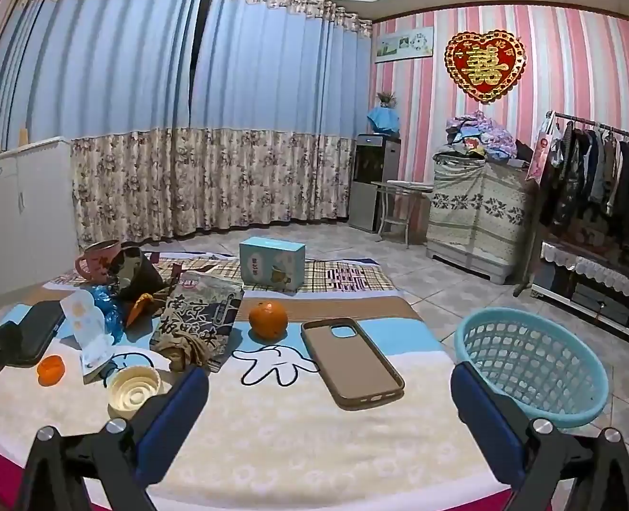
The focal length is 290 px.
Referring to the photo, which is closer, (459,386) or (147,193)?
(459,386)

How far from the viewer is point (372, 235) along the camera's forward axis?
9.527 ft

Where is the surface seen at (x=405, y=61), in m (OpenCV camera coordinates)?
(0.955, -2.157, 2.607)

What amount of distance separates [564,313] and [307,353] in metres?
2.04

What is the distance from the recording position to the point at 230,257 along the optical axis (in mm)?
620

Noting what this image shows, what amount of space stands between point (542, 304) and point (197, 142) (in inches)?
115.55

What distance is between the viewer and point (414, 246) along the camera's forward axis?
261.3 cm

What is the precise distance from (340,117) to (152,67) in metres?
1.97

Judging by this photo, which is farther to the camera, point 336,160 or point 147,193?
point 336,160

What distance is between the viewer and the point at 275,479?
0.546ft

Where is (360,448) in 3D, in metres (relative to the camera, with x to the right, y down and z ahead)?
(0.036, 0.156, 0.199)

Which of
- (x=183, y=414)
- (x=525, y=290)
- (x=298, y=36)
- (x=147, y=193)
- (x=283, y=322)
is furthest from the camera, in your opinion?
(x=298, y=36)

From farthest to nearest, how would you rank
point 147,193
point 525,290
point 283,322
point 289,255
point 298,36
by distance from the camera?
point 298,36, point 147,193, point 525,290, point 289,255, point 283,322

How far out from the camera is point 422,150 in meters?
2.71

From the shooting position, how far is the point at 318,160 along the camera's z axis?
2.97 m

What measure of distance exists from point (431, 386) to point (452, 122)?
2358 millimetres

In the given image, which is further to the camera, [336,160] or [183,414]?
[336,160]

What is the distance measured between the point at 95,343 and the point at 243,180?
2.50 m

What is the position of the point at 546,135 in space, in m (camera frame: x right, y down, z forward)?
(1.515, -0.841, 1.383)

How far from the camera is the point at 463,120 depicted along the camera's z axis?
6.439ft

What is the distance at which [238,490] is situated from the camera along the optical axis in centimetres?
15.3

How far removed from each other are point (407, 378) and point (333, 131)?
304.1 cm

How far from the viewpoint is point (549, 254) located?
1.55 m
